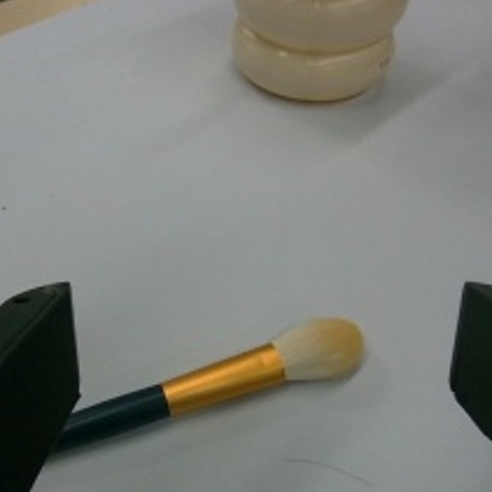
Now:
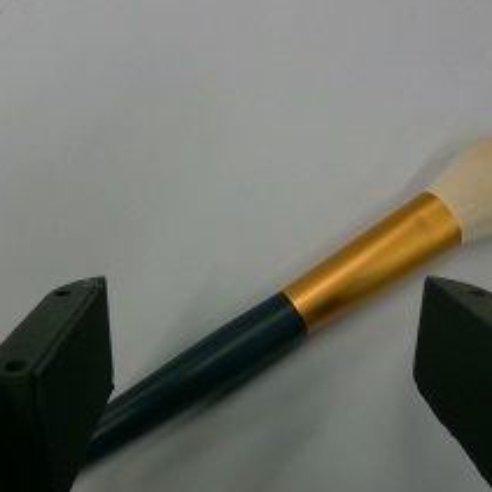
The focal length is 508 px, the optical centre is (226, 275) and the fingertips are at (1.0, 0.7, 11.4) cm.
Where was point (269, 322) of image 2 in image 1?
[145, 400]
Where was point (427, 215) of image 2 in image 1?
[265, 358]
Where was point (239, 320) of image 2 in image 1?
[125, 395]
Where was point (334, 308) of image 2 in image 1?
[192, 403]
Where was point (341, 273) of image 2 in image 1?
[202, 380]
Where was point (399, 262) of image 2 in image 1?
[241, 383]
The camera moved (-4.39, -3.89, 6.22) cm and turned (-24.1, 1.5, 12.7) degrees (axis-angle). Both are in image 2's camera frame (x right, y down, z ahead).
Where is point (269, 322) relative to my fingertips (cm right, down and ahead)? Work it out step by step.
Match in image 1: (145, 400)
Lens distortion: small
With the camera's turn undone = (145, 400) rotated by (24.1, -1.5, -12.7) degrees = (138, 201)
Disparity in x = 138 − 269 = -131 px
Pixels from centre = 138 − 226 = -88 px
Depth = (focal length × move right − pixels from centre × move ahead) ÷ disparity = (508 × (-4.39) − (-88) × 6.22) ÷ (-131) = (-2230.12 − (-547.36)) ÷ (-131) = -1682.76 ÷ (-131) = 12.8 cm
Right of the camera = (x − centre x) × depth ÷ focal length = (269 − 226) × 12.8 ÷ 508 = 1.1 cm
Down from the camera = (y − centre y) × depth ÷ focal length = (322 − 275) × 12.8 ÷ 508 = 1.2 cm
Offset = (right, down, depth) − fingertips = (1.1, 1.2, 12.8) − (1.0, 0.7, 11.4) = (0.1, 0.5, 1.4) cm
Would closing now pinch that exact spot? maybe
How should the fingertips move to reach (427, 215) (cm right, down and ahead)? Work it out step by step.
Match in image 1: (265, 358)
Lens distortion: small
With the camera's turn undone = (265, 358) rotated by (24.1, -1.5, -12.7) degrees = (246, 133)
Disparity in x = 246 − 427 = -181 px
Pixels from centre = 246 − 226 = 20 px
Depth = (focal length × move right − pixels from centre × move ahead) ÷ disparity = (508 × (-4.39) − 20 × 6.22) ÷ (-181) = (-2230.12 − 124.4) ÷ (-181) = -2354.52 ÷ (-181) = 13.0 cm
Right of the camera = (x − centre x) × depth ÷ focal length = (427 − 226) × 13.0 ÷ 508 = 5.1 cm
Down from the camera = (y − centre y) × depth ÷ focal length = (215 − 275) × 13.0 ÷ 508 = -1.5 cm
Offset = (right, down, depth) − fingertips = (5.1, -1.5, 13.0) − (1.0, 0.7, 11.4) = (4.1, -2.2, 1.6) cm
Would closing now pinch that exact spot? no
